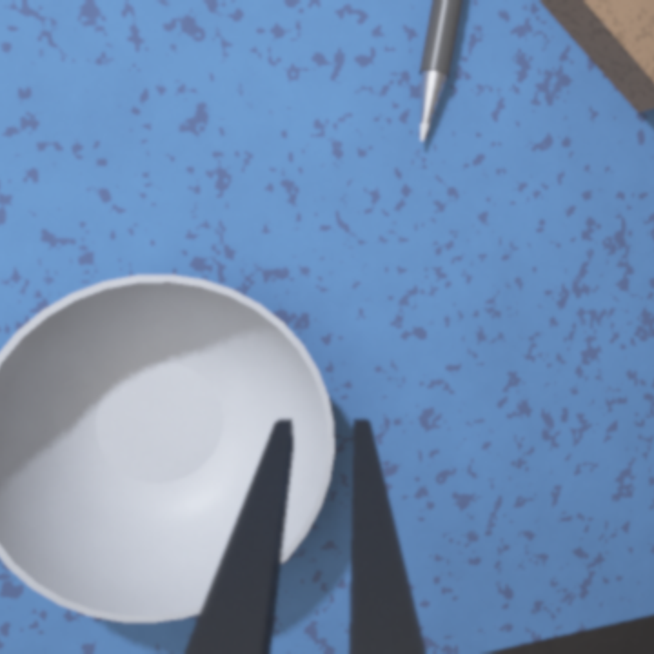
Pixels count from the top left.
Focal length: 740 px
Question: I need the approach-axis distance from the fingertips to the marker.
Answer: 10.7 inches.

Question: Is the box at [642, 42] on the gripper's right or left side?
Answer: Right.

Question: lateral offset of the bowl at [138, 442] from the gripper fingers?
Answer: Left by 4.1 inches.

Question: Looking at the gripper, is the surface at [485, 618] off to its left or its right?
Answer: Right.

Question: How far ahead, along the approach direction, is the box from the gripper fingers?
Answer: 11.3 inches.

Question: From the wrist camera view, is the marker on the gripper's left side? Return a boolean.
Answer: False

